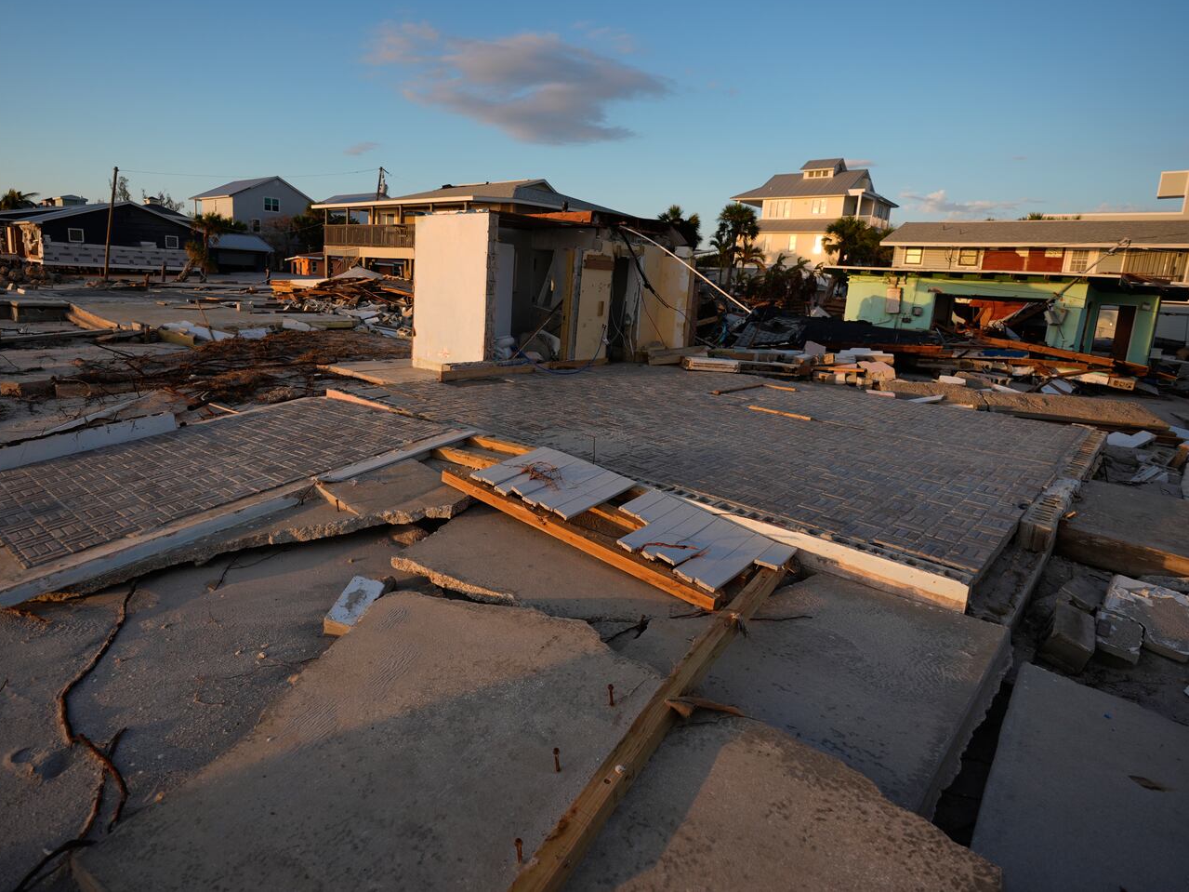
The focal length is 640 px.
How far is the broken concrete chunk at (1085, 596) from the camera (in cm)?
451.6
